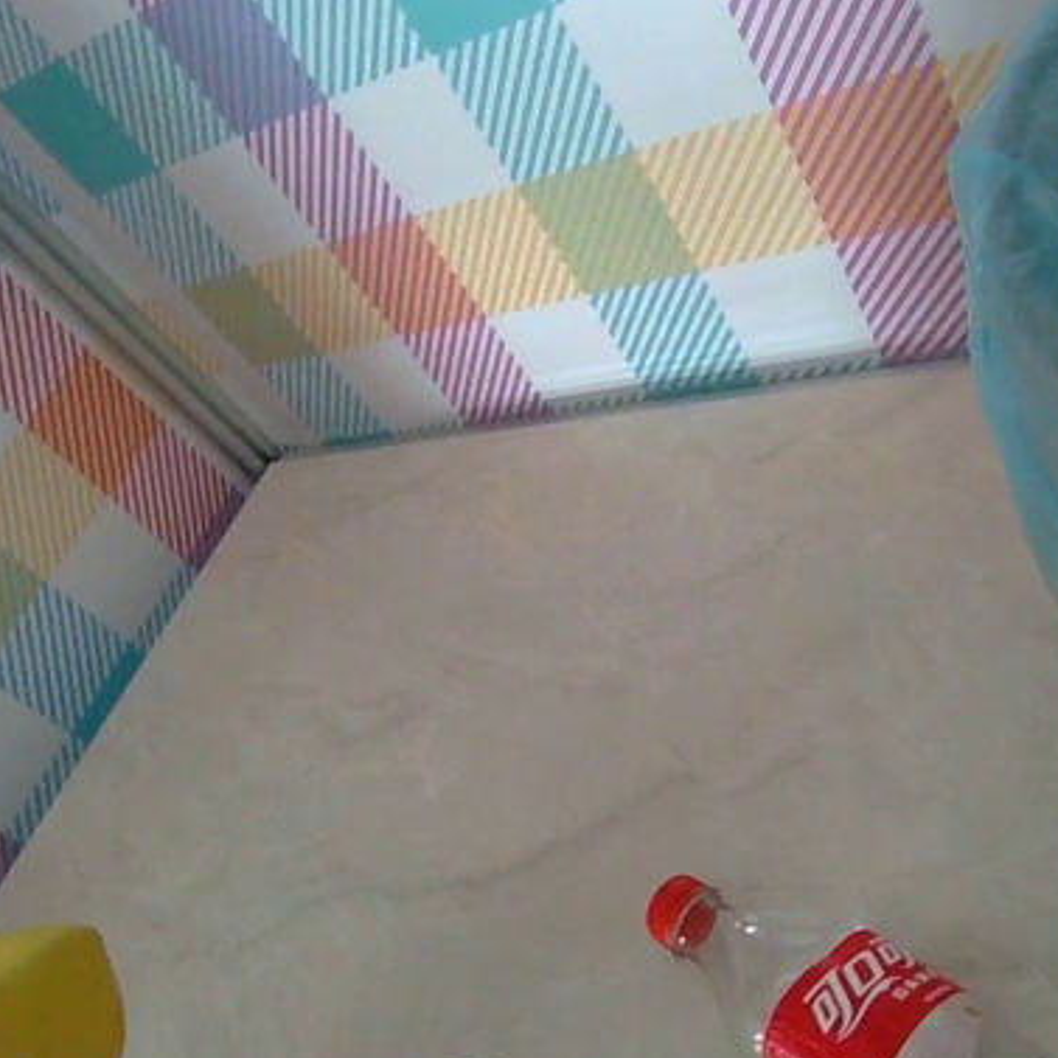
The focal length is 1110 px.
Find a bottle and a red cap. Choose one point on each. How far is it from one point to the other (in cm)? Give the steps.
Bottle: at (874, 1036), depth ≈ 36.1 cm
Red cap: at (680, 916), depth ≈ 44.6 cm
Offset in the image plane ≈ 6.1 cm
Depth offset = 44.6 - 36.1 = 8.5 cm
Total distance = sqrt(offset in the image plane^2 + depth offset^2) = sqrt(6.1^2 + 8.5^2) = 10.5 cm
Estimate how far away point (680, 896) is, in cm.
45.5
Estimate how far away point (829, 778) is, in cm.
50.0
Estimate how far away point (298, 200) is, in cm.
73.9
